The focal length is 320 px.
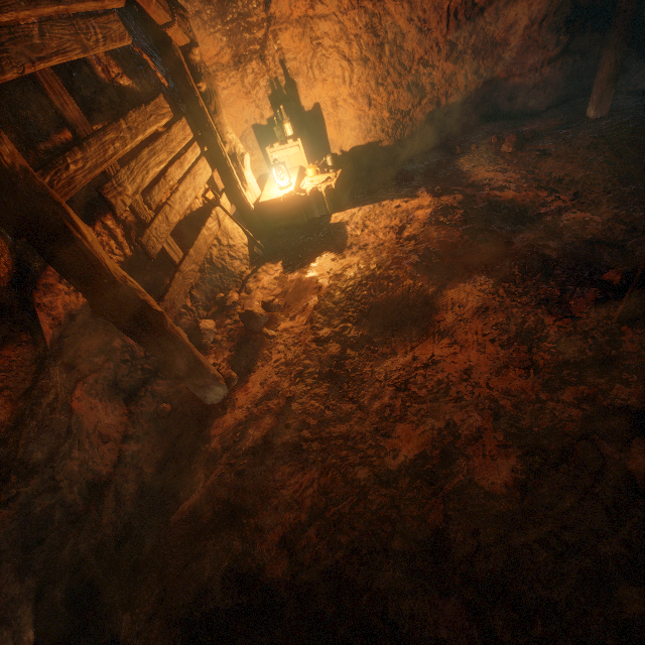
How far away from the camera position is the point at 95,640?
7.70ft

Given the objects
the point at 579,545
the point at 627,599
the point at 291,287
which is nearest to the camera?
the point at 627,599

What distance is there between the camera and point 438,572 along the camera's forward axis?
2047 mm

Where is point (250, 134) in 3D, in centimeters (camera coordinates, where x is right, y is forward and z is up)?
(-142, 634, 369)

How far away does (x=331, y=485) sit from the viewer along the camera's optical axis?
249 centimetres

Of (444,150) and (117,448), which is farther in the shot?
(444,150)

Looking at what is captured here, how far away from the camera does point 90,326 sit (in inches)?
129

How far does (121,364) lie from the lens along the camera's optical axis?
3615mm

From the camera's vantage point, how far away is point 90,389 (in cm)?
335

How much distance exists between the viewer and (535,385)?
2656 millimetres

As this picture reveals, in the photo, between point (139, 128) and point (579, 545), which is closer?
point (579, 545)

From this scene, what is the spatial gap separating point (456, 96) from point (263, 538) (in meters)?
7.07

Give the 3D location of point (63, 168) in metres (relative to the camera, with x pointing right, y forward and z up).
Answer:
(-1.94, 2.42, 1.15)

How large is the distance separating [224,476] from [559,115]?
25.0ft

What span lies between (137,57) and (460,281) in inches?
181

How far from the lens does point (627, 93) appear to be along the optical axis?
5512 mm

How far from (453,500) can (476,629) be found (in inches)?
25.8

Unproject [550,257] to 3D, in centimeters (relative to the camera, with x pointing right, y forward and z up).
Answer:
(249, 352, 71)

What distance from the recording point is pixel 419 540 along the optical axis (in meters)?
2.17

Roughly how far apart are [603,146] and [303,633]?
6.45 meters

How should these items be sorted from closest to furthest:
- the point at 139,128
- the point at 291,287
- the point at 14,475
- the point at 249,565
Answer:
the point at 249,565 → the point at 14,475 → the point at 139,128 → the point at 291,287

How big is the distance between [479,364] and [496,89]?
5.63 m

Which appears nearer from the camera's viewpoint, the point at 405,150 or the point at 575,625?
the point at 575,625
